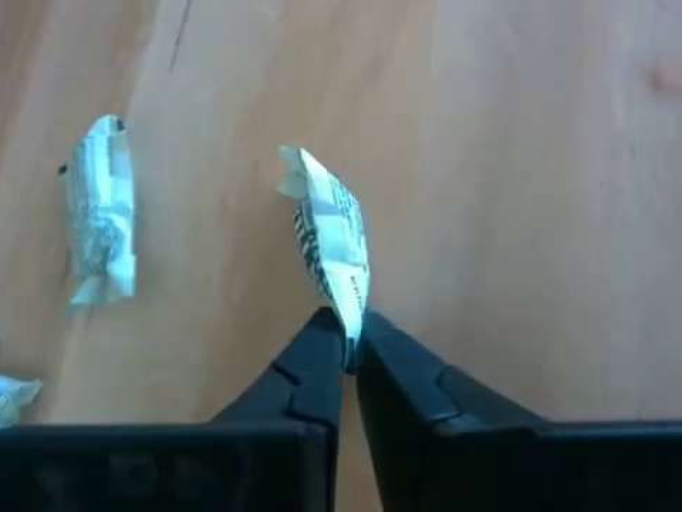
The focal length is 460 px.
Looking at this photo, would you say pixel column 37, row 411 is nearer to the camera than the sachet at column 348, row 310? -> no
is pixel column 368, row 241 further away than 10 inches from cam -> no
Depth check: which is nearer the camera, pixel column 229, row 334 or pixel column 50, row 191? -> pixel column 229, row 334
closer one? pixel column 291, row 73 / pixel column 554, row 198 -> pixel column 554, row 198
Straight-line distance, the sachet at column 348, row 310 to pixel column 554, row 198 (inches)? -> 2.2 inches
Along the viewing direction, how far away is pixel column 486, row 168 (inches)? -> 4.5 inches
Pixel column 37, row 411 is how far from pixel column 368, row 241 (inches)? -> 4.0 inches
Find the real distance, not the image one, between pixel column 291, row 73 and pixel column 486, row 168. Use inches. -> 2.4 inches
